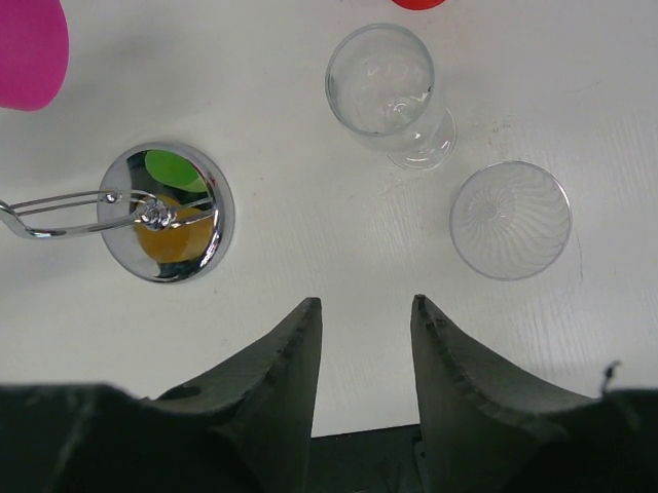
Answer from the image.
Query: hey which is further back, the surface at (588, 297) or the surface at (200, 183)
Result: surface at (200, 183)
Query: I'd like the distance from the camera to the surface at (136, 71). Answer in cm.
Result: 47.2
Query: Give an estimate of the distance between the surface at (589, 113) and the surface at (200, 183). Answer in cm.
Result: 36.1
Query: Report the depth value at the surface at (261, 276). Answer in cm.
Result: 46.0
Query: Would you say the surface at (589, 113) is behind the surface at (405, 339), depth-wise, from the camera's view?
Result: No.
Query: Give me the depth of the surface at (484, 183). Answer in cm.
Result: 19.6
